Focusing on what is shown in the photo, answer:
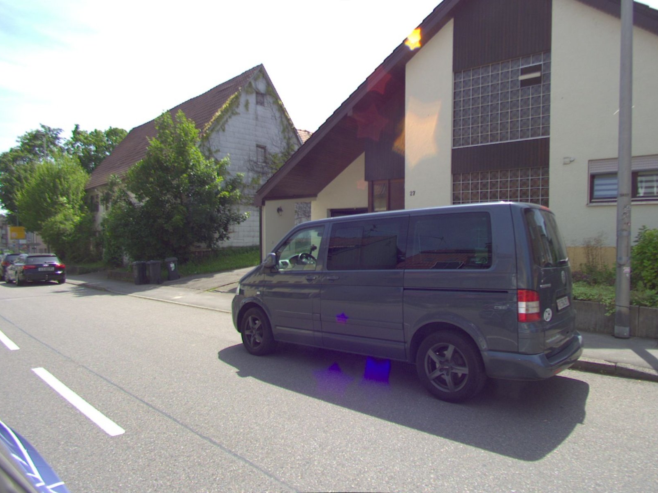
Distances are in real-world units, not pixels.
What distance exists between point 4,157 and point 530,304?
6894 cm

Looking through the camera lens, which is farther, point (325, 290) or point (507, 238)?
point (325, 290)

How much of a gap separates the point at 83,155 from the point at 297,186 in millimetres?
58528

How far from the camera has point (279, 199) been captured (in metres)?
15.4

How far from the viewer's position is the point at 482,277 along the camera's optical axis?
3731 mm

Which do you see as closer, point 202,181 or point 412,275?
point 412,275

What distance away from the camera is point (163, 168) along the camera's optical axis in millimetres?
18263

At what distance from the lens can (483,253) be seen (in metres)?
3.69

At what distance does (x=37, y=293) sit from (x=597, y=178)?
62.5ft

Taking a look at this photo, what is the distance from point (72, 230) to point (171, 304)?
1844cm

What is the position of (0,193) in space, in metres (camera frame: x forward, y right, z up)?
(55.51, -42.72, 6.72)

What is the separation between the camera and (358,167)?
15.5 meters

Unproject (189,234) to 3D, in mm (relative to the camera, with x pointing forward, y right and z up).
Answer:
(18461, -6145, 510)

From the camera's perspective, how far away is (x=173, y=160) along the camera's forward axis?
18.9m

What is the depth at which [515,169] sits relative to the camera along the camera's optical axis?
10213 mm

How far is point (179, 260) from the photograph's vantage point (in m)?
19.1

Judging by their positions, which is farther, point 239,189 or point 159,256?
point 239,189

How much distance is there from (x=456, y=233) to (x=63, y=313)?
420 inches

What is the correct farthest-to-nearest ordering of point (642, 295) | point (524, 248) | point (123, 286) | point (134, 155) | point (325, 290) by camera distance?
point (134, 155) → point (123, 286) → point (642, 295) → point (325, 290) → point (524, 248)

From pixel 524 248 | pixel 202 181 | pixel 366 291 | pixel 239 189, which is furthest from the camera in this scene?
pixel 239 189

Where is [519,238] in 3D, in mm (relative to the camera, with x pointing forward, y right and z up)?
(3595, 1707, 69)

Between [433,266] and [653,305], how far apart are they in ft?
13.8

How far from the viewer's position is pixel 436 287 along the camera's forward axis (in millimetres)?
4012
